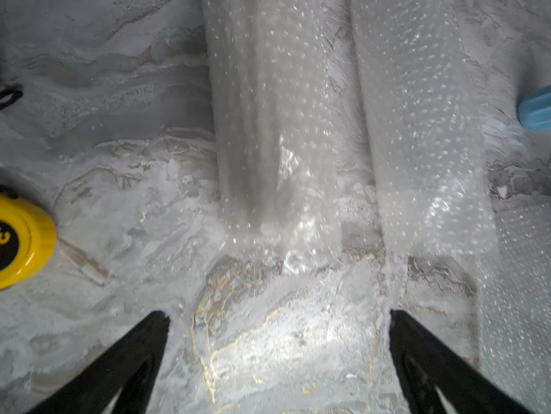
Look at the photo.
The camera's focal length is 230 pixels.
Left of the end effector or right of it, where's the bubble wrap at (426, 140)? Answer in a sentence.
=> It's right for the bubble wrap at (426, 140).
how far up or down should you move the gripper, in its own frame, to line up on the bubble wrap at (426, 140)? Tell me briefly.
=> A correction of 39 millimeters up.
tcp to the bubble wrap at (426, 140) along the approach axis, how far
Answer in a sentence.
=> It's 145 millimeters.
Tell me how far the end effector's fingertips are from the tape measure at (15, 256). Answer in a sentence.
=> The tape measure at (15, 256) is 190 millimeters away.
